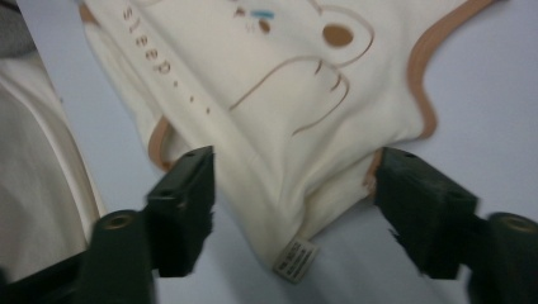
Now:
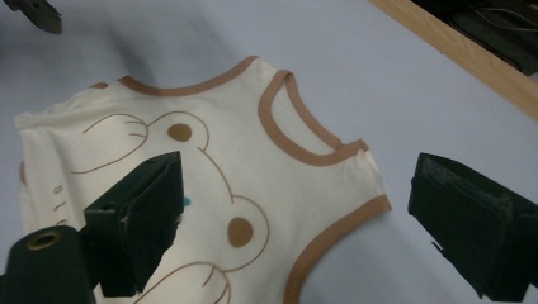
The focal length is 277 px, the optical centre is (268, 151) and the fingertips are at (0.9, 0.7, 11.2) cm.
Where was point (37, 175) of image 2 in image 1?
[101, 4]
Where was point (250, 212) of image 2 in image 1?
[343, 19]
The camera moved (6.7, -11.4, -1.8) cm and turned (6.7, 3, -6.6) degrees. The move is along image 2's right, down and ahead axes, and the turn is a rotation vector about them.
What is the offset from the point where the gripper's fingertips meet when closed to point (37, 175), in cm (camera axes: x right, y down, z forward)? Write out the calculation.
In image 1: (101, 4)
Lens distortion: small
Corrected for the turn = (101, 4) rotated by (-6.7, -3, 6.6) degrees = (107, 21)
Parallax in y = 21 - 175 = -154 px
Pixels from centre = 21 - 151 = -130 px
Depth = (focal length * move down - pixels from centre * move ahead) / parallax = (277 * (-11.4) - (-130) * (-1.8)) / (-154) = (-3157.8 - 234) / (-154) = -3391.8 / (-154) = 22.0 cm
Right of the camera: about -18.6 cm
Down from the camera: about 1.9 cm
Offset = (right, down, depth) - fingertips = (-18.6, 1.9, 22.0) - (0.9, 0.7, 11.2) = (-19.5, 1.2, 10.8) cm
Is that point where the fingertips would close? no
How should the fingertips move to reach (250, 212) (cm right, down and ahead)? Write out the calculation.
In image 1: (343, 19)
Lens distortion: small
Corrected for the turn = (343, 19) rotated by (-6.7, -3, 6.6) degrees = (337, 66)
Parallax in y = 66 - 212 = -146 px
Pixels from centre = 66 - 151 = -85 px
Depth = (focal length * move down - pixels from centre * move ahead) / parallax = (277 * (-11.4) - (-85) * (-1.8)) / (-146) = (-3157.8 - 153) / (-146) = -3310.8 / (-146) = 22.7 cm
Right of the camera = (x - centre x) * depth / focal length = (250 - 268) * 22.7 / 277 = -1.5 cm
Down from the camera = (y - centre y) * depth / focal length = (212 - 151) * 22.7 / 277 = 5.0 cm
Offset = (right, down, depth) - fingertips = (-1.5, 5.0, 22.7) - (0.9, 0.7, 11.2) = (-2.4, 4.3, 11.5) cm
Is that point where the fingertips would close? no
